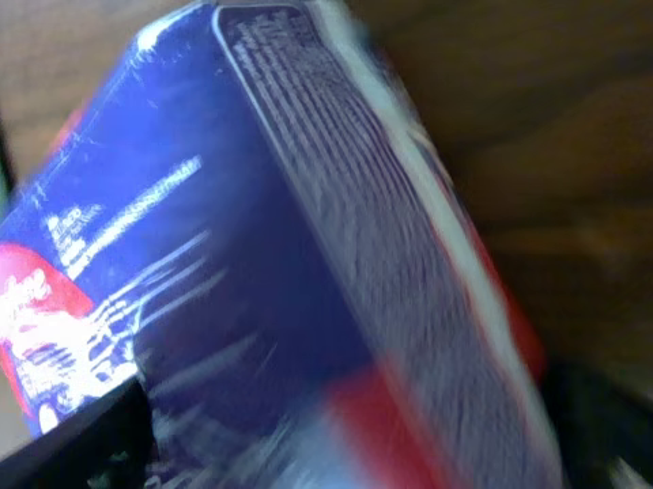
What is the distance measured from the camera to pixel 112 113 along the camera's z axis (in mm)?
80

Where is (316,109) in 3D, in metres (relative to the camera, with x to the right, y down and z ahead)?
(-0.002, -0.023, 0.074)

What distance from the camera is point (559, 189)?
0.09 metres

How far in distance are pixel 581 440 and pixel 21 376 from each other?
0.12 metres

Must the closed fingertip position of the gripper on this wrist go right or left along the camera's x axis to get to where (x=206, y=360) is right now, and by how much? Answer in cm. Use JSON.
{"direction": "left", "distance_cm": 2.4}

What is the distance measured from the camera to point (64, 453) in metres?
0.07

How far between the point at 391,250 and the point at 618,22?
0.201 feet

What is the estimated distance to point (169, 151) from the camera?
7.6 centimetres

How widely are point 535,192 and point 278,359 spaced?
2.53 inches

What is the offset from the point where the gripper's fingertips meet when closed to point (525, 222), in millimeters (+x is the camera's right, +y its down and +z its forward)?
(42, -39, 1)

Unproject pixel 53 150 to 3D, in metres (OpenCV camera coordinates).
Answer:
(-0.113, -0.039, 0.186)

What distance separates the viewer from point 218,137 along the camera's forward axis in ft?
0.24

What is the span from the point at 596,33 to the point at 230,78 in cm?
6.9

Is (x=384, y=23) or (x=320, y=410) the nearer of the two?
(x=320, y=410)

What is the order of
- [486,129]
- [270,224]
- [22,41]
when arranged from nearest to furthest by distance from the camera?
[270,224], [486,129], [22,41]

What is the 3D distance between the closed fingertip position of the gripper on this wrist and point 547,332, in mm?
50

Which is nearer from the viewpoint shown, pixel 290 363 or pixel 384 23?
pixel 290 363

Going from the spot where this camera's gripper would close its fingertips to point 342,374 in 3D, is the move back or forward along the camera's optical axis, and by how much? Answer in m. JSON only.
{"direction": "back", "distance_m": 0.023}

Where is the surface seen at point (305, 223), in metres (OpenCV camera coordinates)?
(-0.003, -0.003, 0.072)

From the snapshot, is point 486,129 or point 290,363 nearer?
point 290,363

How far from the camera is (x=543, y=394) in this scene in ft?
0.31

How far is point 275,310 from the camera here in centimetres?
7.4

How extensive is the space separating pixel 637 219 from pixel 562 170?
0.02 m

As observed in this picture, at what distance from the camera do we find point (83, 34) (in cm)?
15.9

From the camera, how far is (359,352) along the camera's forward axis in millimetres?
71

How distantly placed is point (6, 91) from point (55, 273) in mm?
151

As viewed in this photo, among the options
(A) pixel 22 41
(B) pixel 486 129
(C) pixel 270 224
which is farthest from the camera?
(A) pixel 22 41
